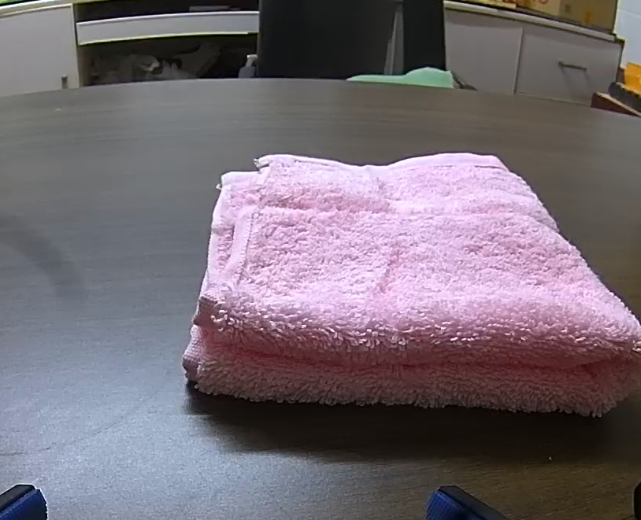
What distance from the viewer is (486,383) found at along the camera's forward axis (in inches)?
7.52

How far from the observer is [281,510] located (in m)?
0.153

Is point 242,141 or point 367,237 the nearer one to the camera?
point 367,237

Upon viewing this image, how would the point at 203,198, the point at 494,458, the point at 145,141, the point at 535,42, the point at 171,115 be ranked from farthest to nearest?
the point at 535,42
the point at 171,115
the point at 145,141
the point at 203,198
the point at 494,458

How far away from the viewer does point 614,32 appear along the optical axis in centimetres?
181.7

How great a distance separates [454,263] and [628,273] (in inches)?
5.74

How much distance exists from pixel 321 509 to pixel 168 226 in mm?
186

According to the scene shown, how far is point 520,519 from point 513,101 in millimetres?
590

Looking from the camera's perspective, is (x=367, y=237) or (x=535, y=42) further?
(x=535, y=42)

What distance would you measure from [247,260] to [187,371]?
0.057 metres

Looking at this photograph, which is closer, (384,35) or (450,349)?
(450,349)

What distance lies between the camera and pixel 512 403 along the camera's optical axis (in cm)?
19.4

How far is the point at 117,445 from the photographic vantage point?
0.168 metres

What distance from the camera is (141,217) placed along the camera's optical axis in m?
0.306

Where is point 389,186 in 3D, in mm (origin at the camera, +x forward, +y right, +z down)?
(312, 37, -39)

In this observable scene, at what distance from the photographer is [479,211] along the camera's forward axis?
26.9 centimetres

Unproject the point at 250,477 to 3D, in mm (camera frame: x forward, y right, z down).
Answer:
(163, -20, 63)

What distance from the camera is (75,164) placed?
1.232ft

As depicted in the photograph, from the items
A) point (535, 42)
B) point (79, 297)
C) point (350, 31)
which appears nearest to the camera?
point (79, 297)

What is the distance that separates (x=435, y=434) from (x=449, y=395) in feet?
0.047

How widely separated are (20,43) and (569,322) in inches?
63.45

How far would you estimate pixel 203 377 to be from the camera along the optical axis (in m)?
0.185

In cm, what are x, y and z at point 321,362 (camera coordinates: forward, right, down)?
(18.6, 0.1, 3.3)
